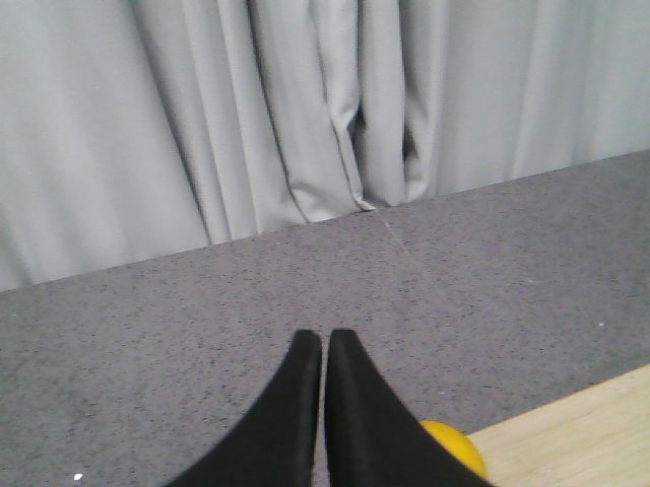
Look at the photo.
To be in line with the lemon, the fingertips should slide 7.4 cm right.
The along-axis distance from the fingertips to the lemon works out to 11.9 cm.
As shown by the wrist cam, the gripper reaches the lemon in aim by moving down.
